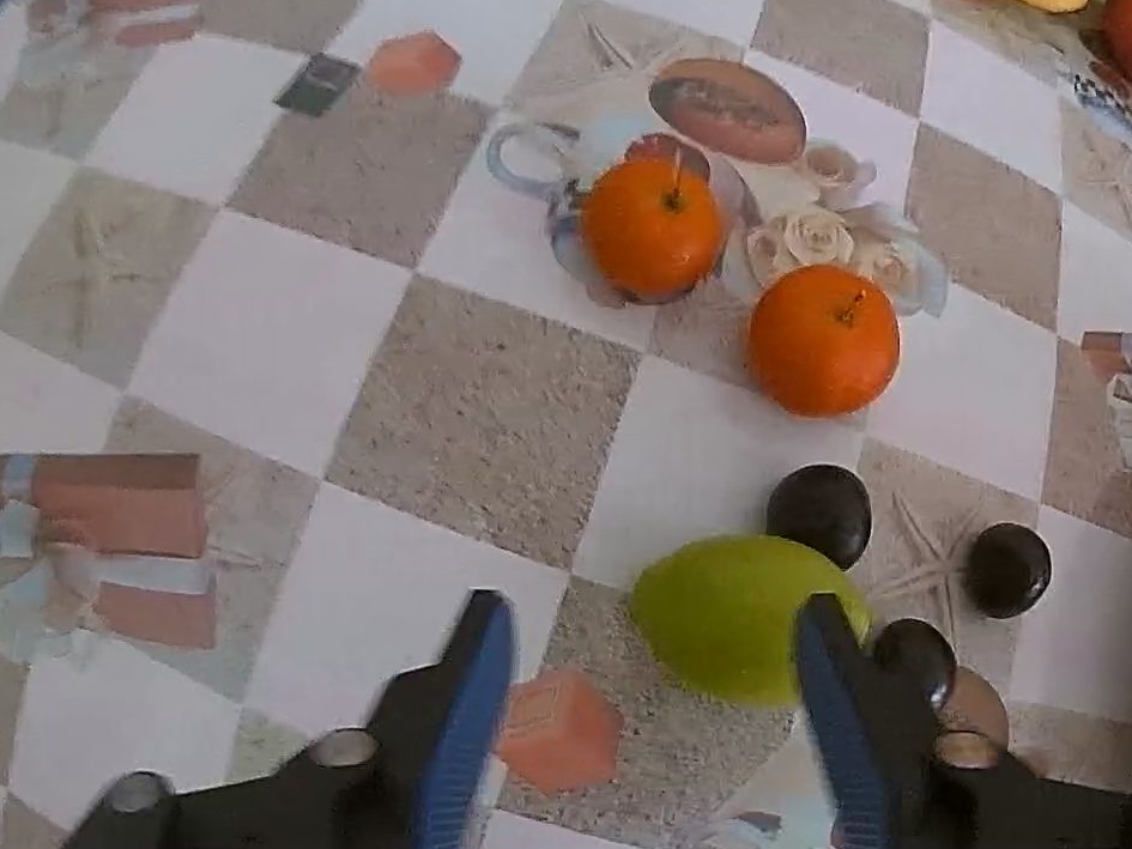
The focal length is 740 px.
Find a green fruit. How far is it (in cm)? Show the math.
Position in the image: (716, 606)
Edges: (677, 677), (808, 549)
Span in the image = √((808 − 677)² + (677 − 549)²) = 183 px
Real span ≈ 4.2 cm
Distance from the camera = focal length × real span ÷ span in the image = 740 × 4.2 ÷ 183 = 17.0 cm
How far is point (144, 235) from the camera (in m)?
0.181
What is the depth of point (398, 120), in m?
0.207
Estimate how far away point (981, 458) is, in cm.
21.0
